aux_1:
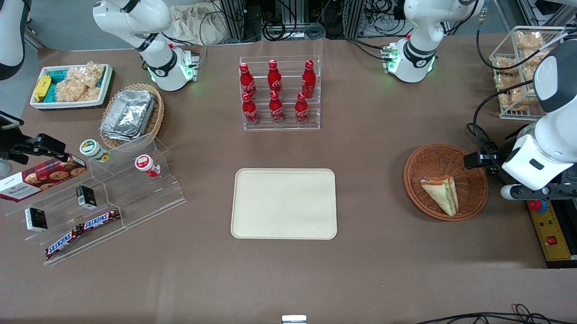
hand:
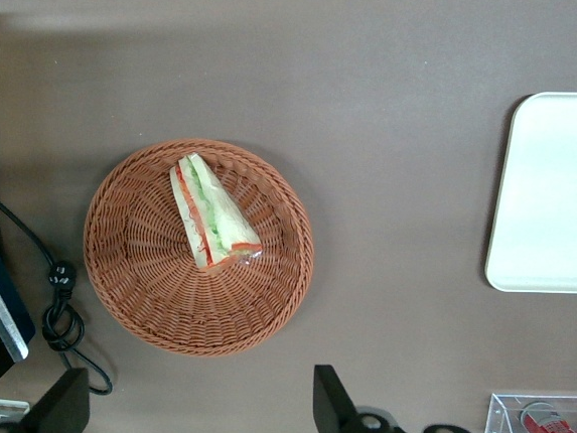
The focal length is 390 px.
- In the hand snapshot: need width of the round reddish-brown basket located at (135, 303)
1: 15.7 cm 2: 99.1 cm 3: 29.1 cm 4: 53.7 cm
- 3: 29.1 cm
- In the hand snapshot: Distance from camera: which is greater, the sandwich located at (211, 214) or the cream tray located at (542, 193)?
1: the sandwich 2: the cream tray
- 2: the cream tray
